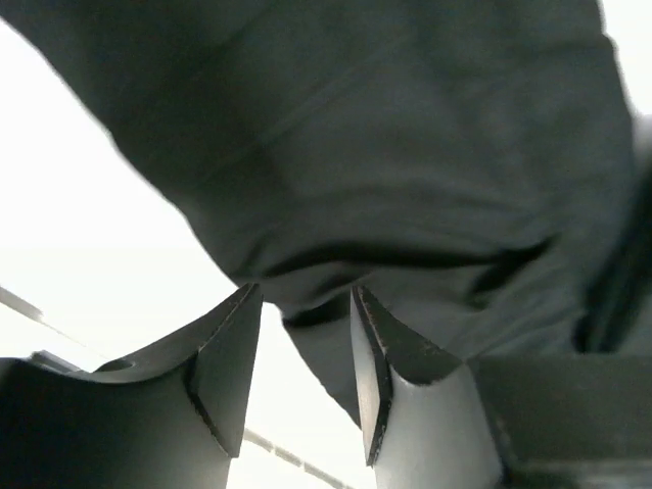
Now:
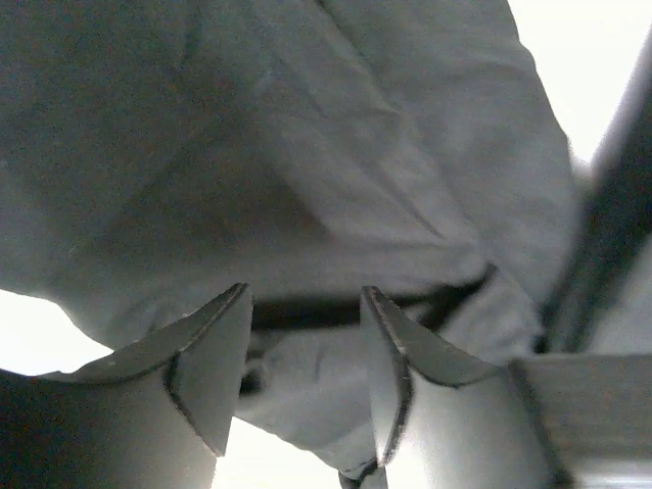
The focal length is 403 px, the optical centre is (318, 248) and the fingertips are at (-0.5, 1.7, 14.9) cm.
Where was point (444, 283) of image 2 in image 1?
[506, 247]
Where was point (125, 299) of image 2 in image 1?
[238, 222]
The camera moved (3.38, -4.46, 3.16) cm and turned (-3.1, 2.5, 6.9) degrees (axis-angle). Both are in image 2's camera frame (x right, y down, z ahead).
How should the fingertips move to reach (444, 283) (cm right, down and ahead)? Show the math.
Same point in image 1: (506, 247)
Lens distortion: small
Without the rotation = (506, 247) rotated by (3.1, -2.5, -6.9) degrees = (483, 204)
Parallax in y = 204 - 283 = -79 px
Pixels from centre = 204 - 248 = -44 px
Depth = (focal length * move down - pixels from centre * move ahead) / parallax = (403 * (-4.46) - (-44) * 3.16) / (-79) = (-1797.38 - (-139.04)) / (-79) = -1658.34 / (-79) = 21.0 cm
Right of the camera = (x - centre x) * depth / focal length = (444 - 318) * 21.0 / 403 = 6.6 cm
Down from the camera = (y - centre y) * depth / focal length = (283 - 248) * 21.0 / 403 = 1.8 cm
Offset = (right, down, depth) - fingertips = (6.6, 1.8, 21.0) - (-0.5, 1.7, 14.9) = (7.1, 0.1, 6.1) cm
Between the fingers? no
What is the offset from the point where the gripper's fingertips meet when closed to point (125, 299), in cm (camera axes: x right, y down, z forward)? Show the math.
Same point in image 1: (238, 222)
Lens distortion: small
Without the rotation = (238, 222) rotated by (3.1, -2.5, -6.9) degrees = (215, 211)
Parallax in x = 215 - 125 = 90 px
Pixels from centre = 215 - 318 = -103 px
Depth = (focal length * move right - pixels from centre * move ahead) / parallax = (403 * 3.38 - (-103) * 3.16) / 90 = (1362.14 - (-325.48)) / 90 = 1687.62 / 90 = 18.8 cm
Right of the camera = (x - centre x) * depth / focal length = (125 - 318) * 18.8 / 403 = -9.0 cm
Down from the camera = (y - centre y) * depth / focal length = (299 - 248) * 18.8 / 403 = 2.4 cm
Offset = (right, down, depth) - fingertips = (-9.0, 2.4, 18.8) - (-0.5, 1.7, 14.9) = (-8.5, 0.7, 3.9) cm
Between the fingers? no
